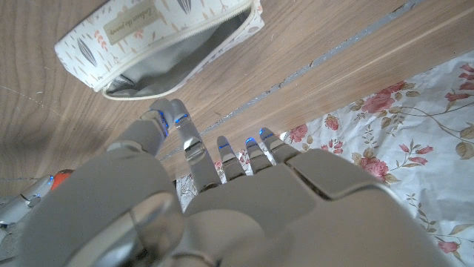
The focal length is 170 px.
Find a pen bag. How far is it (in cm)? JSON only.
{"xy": [170, 41], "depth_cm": 14.0}
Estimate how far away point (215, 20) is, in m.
0.137
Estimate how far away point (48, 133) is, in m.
0.295
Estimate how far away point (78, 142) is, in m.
0.341
